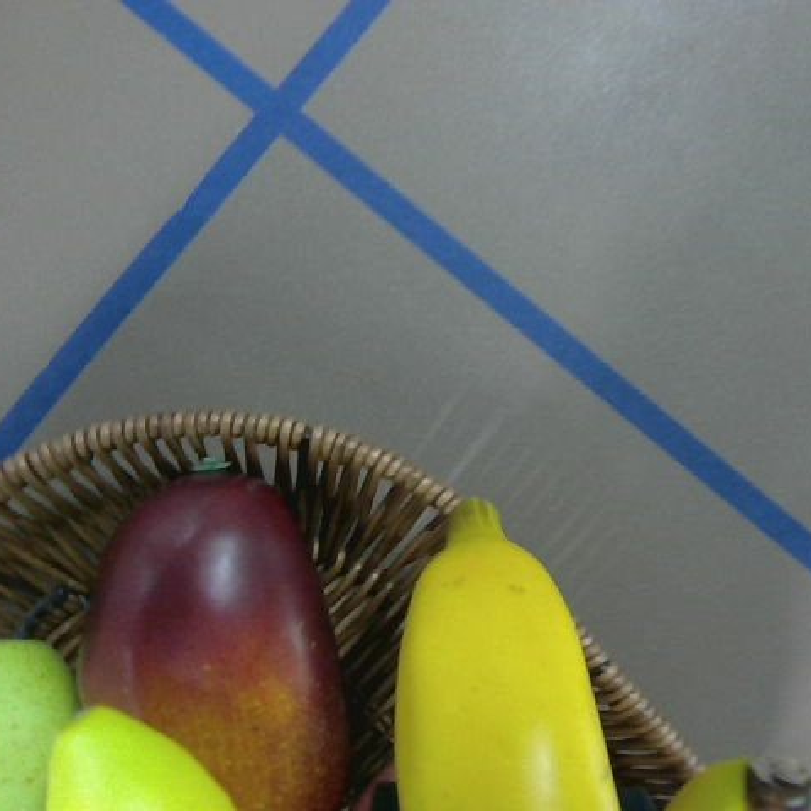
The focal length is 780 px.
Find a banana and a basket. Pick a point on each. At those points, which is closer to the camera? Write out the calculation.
Banana: pixel (499, 727), depth ≈ 12.6 cm
Basket: pixel (19, 533), depth ≈ 22.6 cm
Depths: 12.6 < 22.6
Answer: banana
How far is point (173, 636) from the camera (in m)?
0.20
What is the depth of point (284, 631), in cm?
20.7
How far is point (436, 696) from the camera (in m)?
0.13
